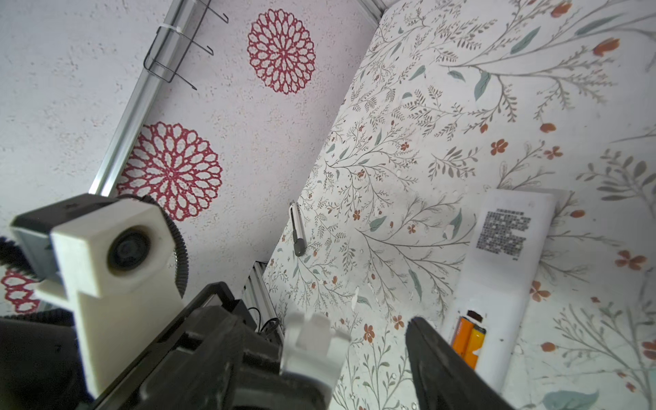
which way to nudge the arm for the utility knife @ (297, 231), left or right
That's left.
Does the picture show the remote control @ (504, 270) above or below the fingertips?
In the picture, the remote control @ (504, 270) is above the fingertips.
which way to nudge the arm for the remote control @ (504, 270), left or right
That's right.
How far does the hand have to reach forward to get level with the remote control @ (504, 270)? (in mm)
The remote control @ (504, 270) is 81 mm ahead.
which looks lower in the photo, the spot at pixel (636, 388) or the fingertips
In the photo, the spot at pixel (636, 388) appears lower than the fingertips.
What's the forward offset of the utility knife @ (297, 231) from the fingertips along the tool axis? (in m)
Around 0.360 m forward.
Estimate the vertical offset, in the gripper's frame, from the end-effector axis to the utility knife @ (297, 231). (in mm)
Shift 199 mm down.
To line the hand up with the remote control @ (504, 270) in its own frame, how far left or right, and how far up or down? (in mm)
Shift 150 mm right and 47 mm down.
